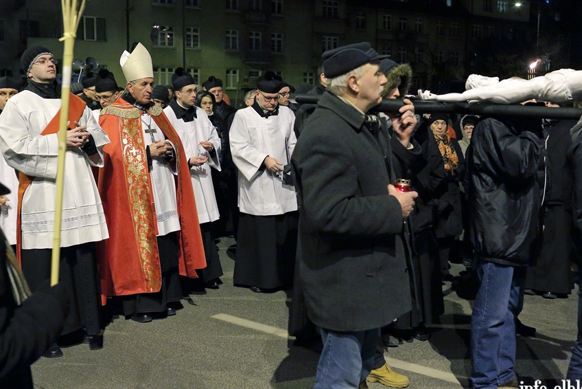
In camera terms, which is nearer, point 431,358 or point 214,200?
point 431,358

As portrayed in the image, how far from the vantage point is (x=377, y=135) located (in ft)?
10.0

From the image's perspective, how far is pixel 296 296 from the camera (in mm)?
4762

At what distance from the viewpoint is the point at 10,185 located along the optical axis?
5.87m

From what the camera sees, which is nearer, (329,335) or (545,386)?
(329,335)

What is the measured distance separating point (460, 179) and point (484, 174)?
3395 millimetres

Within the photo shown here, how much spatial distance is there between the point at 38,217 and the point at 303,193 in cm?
278

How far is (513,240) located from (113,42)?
1070 cm

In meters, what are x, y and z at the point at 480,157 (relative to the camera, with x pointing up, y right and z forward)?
(0.22, 1.11, 3.80)

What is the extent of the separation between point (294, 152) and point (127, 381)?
229 cm

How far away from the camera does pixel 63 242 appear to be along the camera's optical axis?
4.79 metres

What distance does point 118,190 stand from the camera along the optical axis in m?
5.66

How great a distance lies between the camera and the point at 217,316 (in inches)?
227

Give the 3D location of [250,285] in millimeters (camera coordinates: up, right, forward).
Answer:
(-965, -434, 6849)

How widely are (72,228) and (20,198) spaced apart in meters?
0.45

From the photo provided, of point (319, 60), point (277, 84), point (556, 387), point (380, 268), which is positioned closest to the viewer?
point (380, 268)

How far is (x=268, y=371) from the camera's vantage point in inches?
175

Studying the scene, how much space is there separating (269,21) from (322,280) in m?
12.6

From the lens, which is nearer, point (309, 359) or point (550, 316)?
point (309, 359)

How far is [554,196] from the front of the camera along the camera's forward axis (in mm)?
6125

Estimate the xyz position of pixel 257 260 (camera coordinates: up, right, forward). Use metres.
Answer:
(-0.69, -0.35, 6.82)

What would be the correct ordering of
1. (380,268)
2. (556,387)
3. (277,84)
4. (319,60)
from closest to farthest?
(380,268) < (556,387) < (277,84) < (319,60)

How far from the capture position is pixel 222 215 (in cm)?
945
